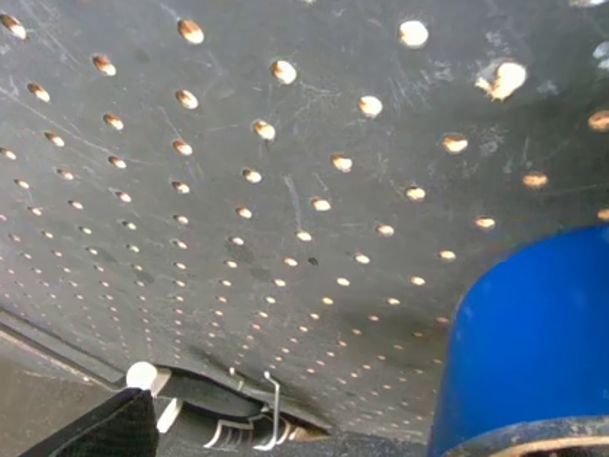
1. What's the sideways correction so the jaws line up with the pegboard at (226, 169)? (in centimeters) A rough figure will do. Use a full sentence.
To be in line with the pegboard at (226, 169), the fingertips should slide 3 cm left.
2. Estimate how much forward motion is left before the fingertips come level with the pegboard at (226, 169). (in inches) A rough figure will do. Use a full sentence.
Ignoring sideways offset, the pegboard at (226, 169) is ahead of the fingertips along the approach axis by 2 in.
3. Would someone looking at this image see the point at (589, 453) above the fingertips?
No.
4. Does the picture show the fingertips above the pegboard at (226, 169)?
No.
